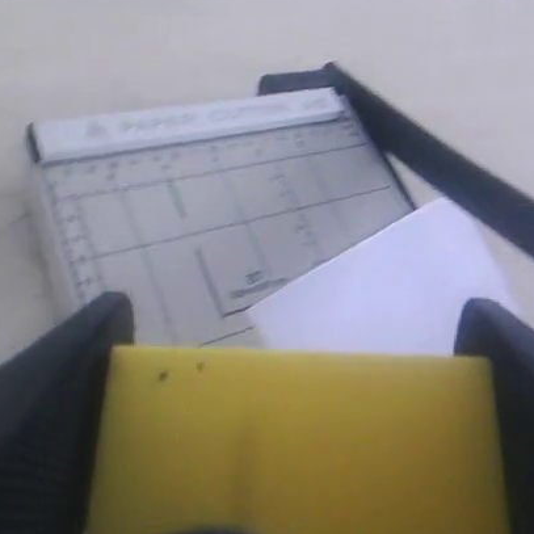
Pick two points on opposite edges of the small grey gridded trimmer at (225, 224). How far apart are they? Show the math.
Real size ≈ 18.2 cm
Edges: (44, 246), (408, 203)
Size in the image = √((408 − 44)² + (246 − 203)²) = 367 px
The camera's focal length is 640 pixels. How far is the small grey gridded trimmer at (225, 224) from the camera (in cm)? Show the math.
Distance from the camera = focal length × real size / size in the image = 640 × 18.2 / 367 = 31.7 cm
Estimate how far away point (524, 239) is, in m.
0.289
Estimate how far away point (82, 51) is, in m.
0.386
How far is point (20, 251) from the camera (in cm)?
29.7
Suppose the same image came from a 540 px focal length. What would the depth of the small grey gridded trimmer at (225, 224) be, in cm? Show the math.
Distance from the camera = focal length × real size / size in the image = 540 × 18.2 / 367 = 26.8 cm
